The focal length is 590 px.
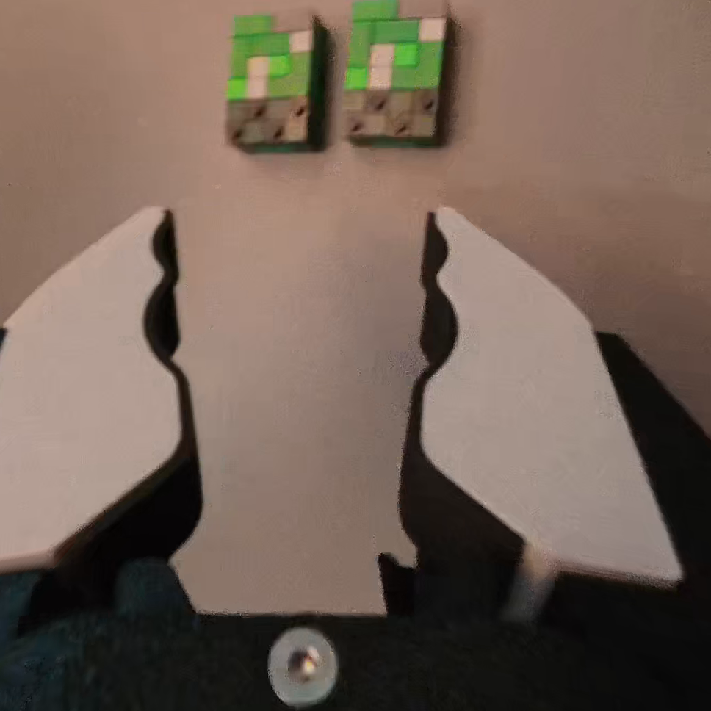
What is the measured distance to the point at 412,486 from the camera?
82 mm

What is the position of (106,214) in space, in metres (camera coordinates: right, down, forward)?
(-0.108, -0.062, 0.237)

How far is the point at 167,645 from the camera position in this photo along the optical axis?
0.054 meters

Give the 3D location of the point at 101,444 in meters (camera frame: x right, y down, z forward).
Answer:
(-0.032, 0.010, 0.073)

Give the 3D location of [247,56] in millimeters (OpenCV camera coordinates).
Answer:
(-41, -110, 198)

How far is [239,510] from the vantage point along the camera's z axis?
23.7cm

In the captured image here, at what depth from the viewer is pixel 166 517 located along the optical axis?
0.074 metres

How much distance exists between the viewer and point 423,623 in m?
0.058

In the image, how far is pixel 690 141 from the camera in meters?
0.188

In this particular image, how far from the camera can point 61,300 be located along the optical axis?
0.092 metres

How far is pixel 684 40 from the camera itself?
0.184m

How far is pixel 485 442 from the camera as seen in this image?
79 millimetres
